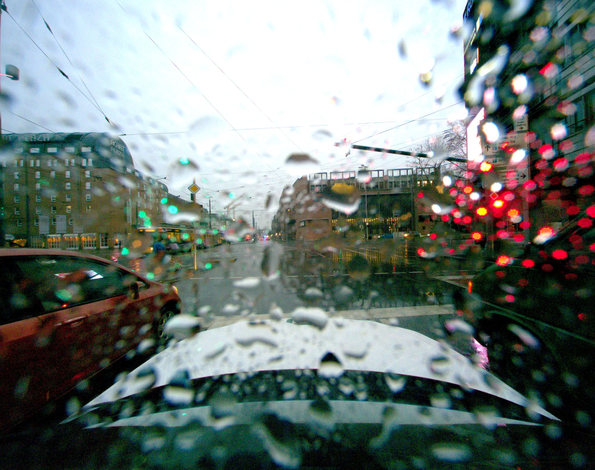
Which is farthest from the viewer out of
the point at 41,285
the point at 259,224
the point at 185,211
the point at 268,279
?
the point at 259,224

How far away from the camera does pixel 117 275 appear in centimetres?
263

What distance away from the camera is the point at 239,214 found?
1167cm

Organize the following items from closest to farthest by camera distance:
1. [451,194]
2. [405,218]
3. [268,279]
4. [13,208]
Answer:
[13,208] → [268,279] → [451,194] → [405,218]

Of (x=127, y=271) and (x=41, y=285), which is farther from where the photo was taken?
(x=127, y=271)

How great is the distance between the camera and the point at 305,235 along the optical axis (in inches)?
2732

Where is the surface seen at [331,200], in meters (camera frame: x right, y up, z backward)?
(9.16, 10.13, -67.80)

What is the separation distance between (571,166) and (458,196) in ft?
15.1

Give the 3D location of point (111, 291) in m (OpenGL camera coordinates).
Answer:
(-2.19, -0.65, -2.56)

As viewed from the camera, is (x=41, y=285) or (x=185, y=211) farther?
(x=185, y=211)

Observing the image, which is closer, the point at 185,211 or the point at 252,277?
the point at 252,277

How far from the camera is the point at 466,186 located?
1315 centimetres

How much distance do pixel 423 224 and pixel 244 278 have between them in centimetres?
6799

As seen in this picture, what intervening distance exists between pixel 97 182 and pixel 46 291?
231 ft

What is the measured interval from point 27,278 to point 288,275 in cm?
682

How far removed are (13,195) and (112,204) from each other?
6503 cm

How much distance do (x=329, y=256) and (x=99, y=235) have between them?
5866 centimetres

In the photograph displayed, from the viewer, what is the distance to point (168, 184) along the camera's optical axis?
1037cm

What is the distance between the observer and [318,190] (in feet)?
222

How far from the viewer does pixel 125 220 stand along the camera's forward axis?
58539 mm

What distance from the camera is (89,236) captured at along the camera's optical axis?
52.4 metres

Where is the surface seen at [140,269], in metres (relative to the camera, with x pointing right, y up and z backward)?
(-2.00, -0.44, -2.76)

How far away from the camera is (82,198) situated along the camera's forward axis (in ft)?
173
